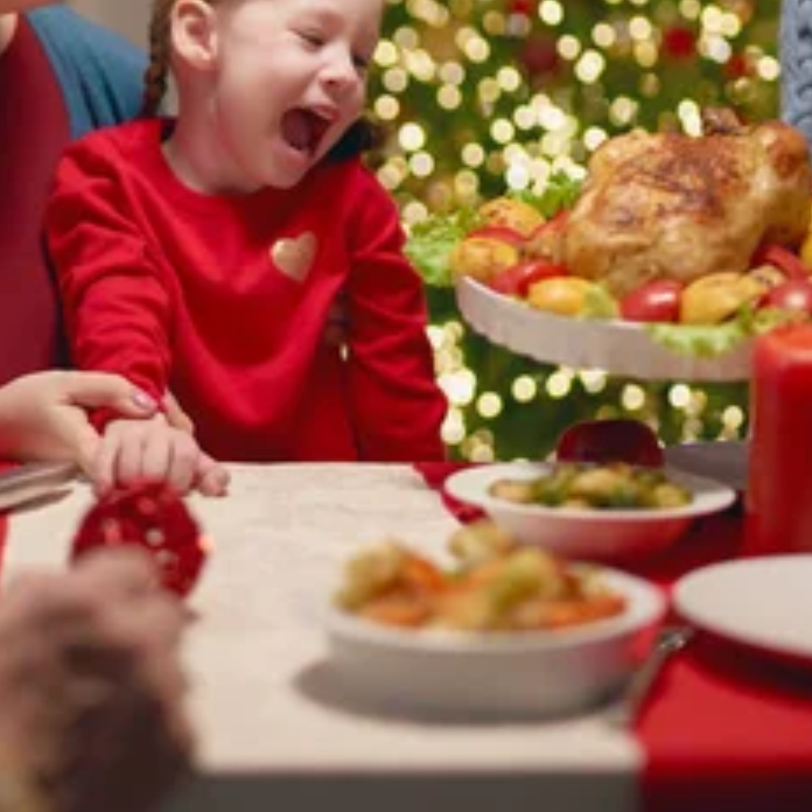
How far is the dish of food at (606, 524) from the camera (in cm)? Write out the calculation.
Edge pixels: (442, 488), (730, 506)
Physical span across the view ≈ 22.2 cm
Apparent span = √((730 − 442)² + (506 − 488)²) = 289 px
Focal length ≈ 2040 px
Depth = focal length × physical span ÷ apparent span = 2040 × 22.2 ÷ 289 = 156.7 cm
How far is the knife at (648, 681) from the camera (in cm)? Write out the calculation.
Edge pixels: (683, 625), (617, 723)
Physical span across the view ≈ 7.4 cm
Apparent span = √((683 − 617)² + (723 − 625)²) = 118 px
Depth = focal length × physical span ÷ apparent span = 2040 × 7.4 ÷ 118 = 127.9 cm
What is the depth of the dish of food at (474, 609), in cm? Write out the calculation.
Edge pixels: (332, 589), (640, 663)
Physical span across the view ≈ 19.2 cm
Apparent span = √((640 − 332)² + (663 − 589)²) = 317 px
Depth = focal length × physical span ÷ apparent span = 2040 × 19.2 ÷ 317 = 123.6 cm
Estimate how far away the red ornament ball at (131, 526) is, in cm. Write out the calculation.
Edge pixels: (82, 518), (206, 563)
Physical span across the view ≈ 9.2 cm
Apparent span = √((206 − 82)² + (563 − 518)²) = 132 px
Depth = focal length × physical span ÷ apparent span = 2040 × 9.2 ÷ 132 = 142.2 cm
